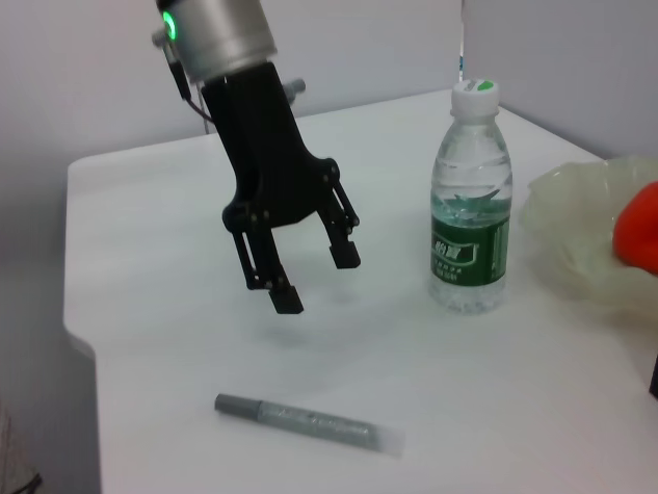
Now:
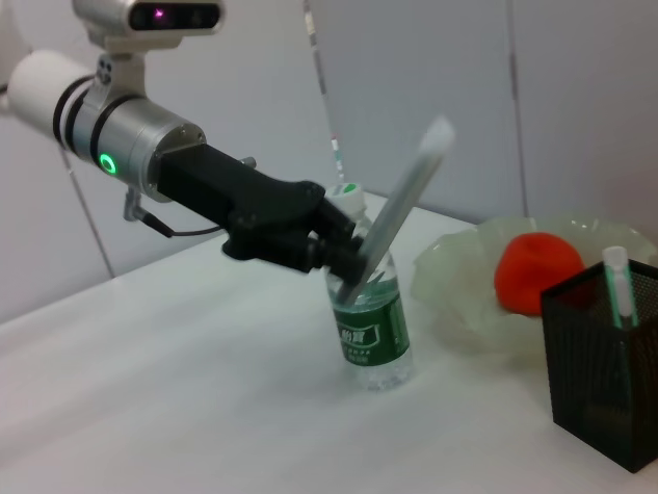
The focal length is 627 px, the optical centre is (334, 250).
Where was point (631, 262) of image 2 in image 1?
out of view
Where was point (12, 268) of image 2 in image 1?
[117, 106]
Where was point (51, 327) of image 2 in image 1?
[145, 172]
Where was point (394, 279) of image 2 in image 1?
[508, 199]
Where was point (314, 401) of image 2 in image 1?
[389, 307]
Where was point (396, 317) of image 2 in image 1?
[500, 241]
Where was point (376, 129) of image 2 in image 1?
[519, 30]
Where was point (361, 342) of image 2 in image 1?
[454, 258]
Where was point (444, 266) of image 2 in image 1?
[562, 198]
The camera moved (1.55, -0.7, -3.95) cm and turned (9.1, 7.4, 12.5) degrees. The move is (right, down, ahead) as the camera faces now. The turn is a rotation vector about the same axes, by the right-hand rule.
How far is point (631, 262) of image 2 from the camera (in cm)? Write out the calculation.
Same point in image 1: out of view, so can't triangulate
Estimated depth: about 43.7 cm
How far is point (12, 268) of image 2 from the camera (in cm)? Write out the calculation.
Same point in image 1: (117, 106)
Lens distortion: small
Without the rotation = (117, 106) rotated by (-9.1, -7.4, -12.5) degrees = (10, 263)
Disparity in y = 263 - 268 = -5 px, too small to triangulate
Estimated depth: about 86.0 cm
